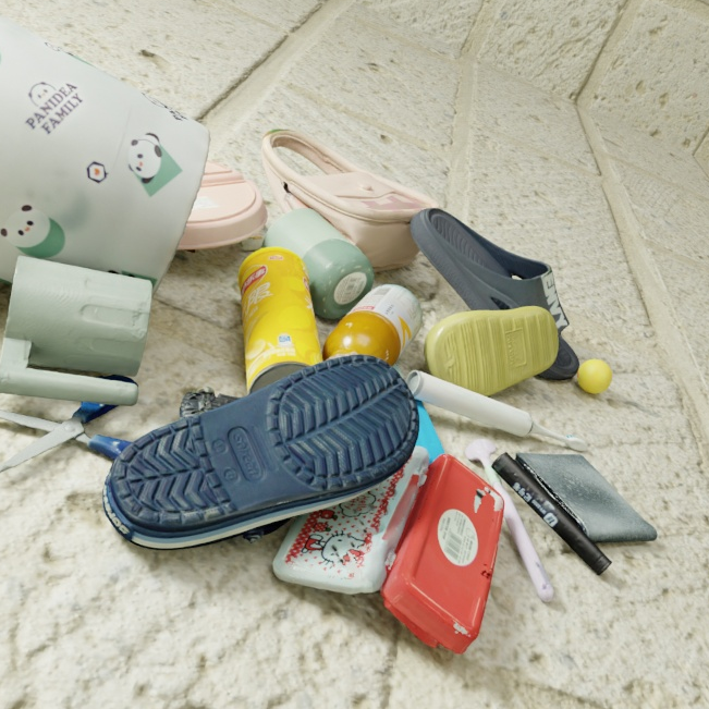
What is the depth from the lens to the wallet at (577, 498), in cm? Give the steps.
Edges: (515, 455), (656, 538)
Physical size across the line of sight ≈ 15.5 cm
Size in pixels = √((656 − 515)² + (538 − 455)²) = 164 px
Focal length ≈ 1000 px
Distance from the camera = focal length × physical size ÷ size in pixels = 1000 × 15.5 ÷ 164 = 94.5 cm
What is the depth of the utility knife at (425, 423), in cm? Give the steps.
Edges: (395, 366), (436, 458)
Physical size across the line of sight ≈ 9.6 cm
Size in pixels = √((436 − 395)² + (458 − 366)²) = 101 px
Distance from the camera = focal length × physical size ÷ size in pixels = 1000 × 9.6 ÷ 101 = 95.0 cm
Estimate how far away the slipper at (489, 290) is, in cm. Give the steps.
Edges: (418, 212), (577, 368)
Physical size across the line of sight ≈ 26.1 cm
Size in pixels = √((577 − 418)² + (368 − 212)²) = 223 px
Distance from the camera = focal length × physical size ÷ size in pixels = 1000 × 26.1 ÷ 223 = 117.0 cm
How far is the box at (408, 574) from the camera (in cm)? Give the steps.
Edges: (289, 531), (483, 618)
Physical size across the line of sight ≈ 16.3 cm
Size in pixels = √((483 − 289)² + (618 − 531)²) = 213 px
Distance from the camera = focal length × physical size ÷ size in pixels = 1000 × 16.3 ÷ 213 = 76.5 cm
